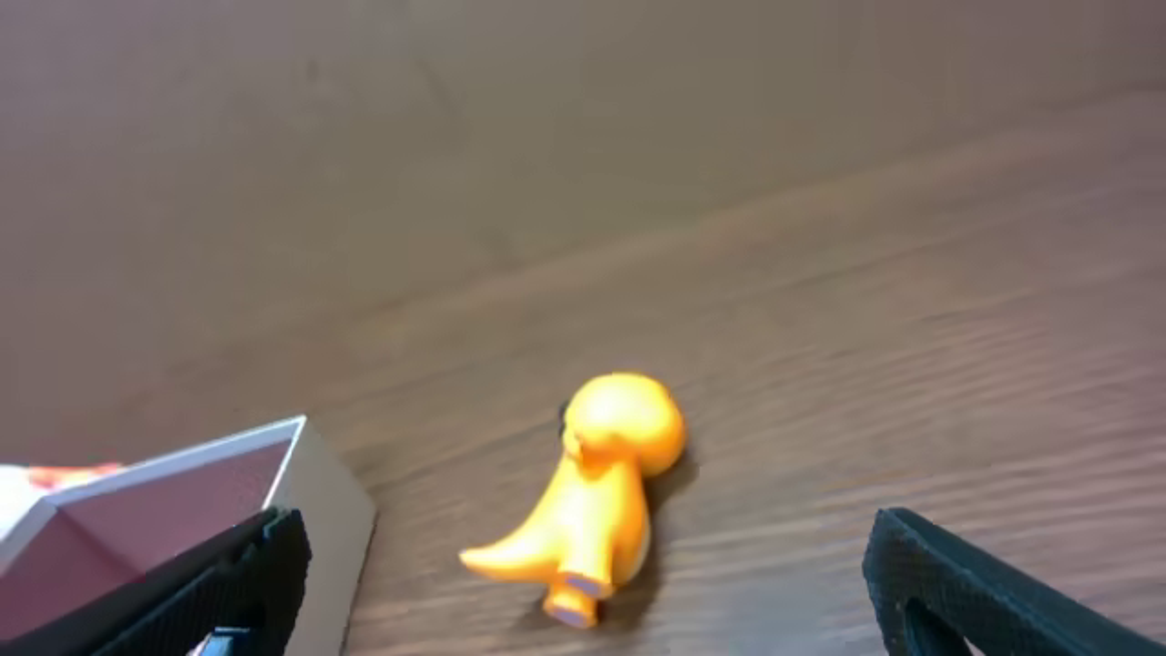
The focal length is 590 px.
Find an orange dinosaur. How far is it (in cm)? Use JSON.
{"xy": [587, 502], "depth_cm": 27.6}
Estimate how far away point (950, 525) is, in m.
0.27
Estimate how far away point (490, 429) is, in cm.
43.2
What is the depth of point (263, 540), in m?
0.08
